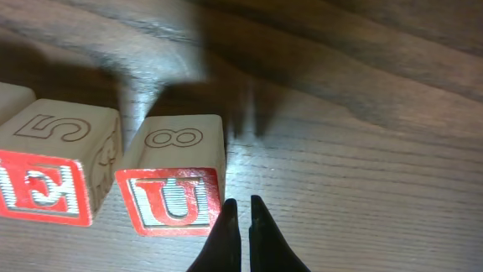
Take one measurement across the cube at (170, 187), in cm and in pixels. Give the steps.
Actual size ≈ 4.1 cm
Edge pixels: (170, 117), (170, 235)
Size in the image = 235 - 117 = 118 px
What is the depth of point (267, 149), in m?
0.112
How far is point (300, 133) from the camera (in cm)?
10.8
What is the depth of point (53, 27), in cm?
8.7
